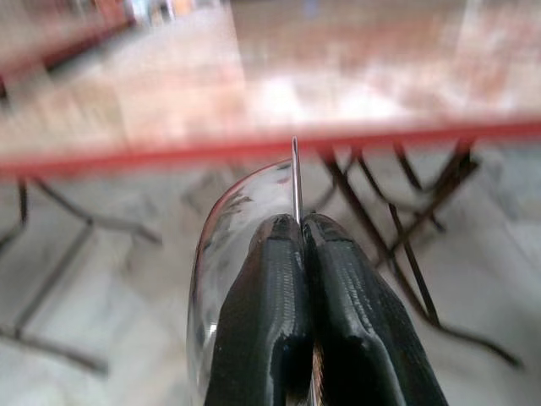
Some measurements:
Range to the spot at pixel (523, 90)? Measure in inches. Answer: 8.7 in
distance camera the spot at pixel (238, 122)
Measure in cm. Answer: 23.8 cm
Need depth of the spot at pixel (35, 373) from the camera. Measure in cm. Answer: 89.0 cm
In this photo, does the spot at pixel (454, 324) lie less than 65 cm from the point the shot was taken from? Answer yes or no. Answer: No
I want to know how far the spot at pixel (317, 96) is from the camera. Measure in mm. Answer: 256 mm
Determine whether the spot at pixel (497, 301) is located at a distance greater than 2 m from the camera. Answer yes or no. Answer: No
